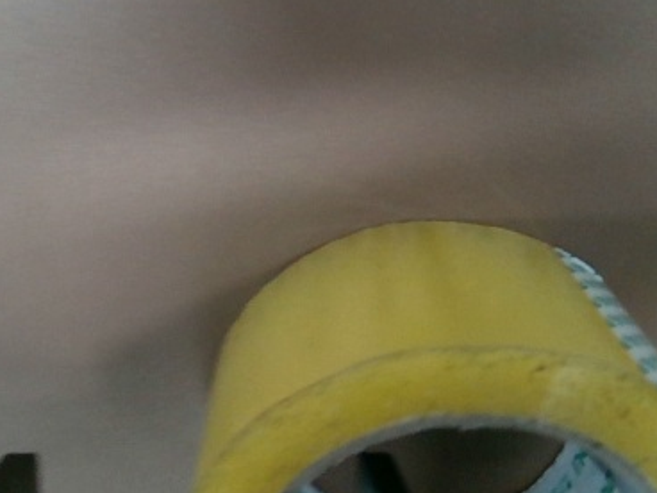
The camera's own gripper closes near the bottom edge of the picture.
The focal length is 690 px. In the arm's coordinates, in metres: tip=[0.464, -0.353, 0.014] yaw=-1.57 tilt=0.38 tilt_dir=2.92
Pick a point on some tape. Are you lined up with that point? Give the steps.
Tape: pixel (450, 318)
Where the gripper would land: (202, 453)
Offset right in the picture ≈ 0.048 m
Offset up in the picture ≈ 0.063 m
Picture right, in the arm's axes = (cos(yaw), sin(yaw)) = (cos(-1.57), sin(-1.57)) = (0.001, -1.000)
Picture up, in the arm's axes = (-sin(yaw), cos(yaw)) = (1.000, 0.001)
Move = offset right · picture right + offset up · picture up = 0.048 · (0.001, -1.000) + 0.063 · (1.000, 0.001) = (0.063, -0.048) m
Target = tip + move = (0.464, -0.353) + (0.063, -0.048) = (0.527, -0.401) m
Length of the move = √(0.063² + (-0.048)²) = 0.079 m
Lined up (within 0.02 m)? 0.079 ≥ 0.02, so no
